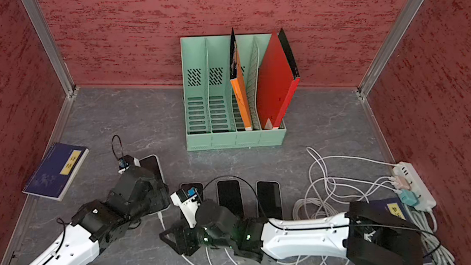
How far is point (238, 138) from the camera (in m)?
1.01
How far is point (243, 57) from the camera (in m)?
1.07
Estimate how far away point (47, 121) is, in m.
1.11
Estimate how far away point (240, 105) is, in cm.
90.8
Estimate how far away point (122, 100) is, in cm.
119.3
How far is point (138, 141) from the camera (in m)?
1.07
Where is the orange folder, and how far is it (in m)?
(236, 77), 0.829 m
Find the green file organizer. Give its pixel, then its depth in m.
(214, 120), 1.128 m
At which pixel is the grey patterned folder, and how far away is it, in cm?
(254, 54), 104.9 cm
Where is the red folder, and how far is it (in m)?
(276, 95), 0.914 m
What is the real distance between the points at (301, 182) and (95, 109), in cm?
77.9
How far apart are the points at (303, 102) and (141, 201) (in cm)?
80.0
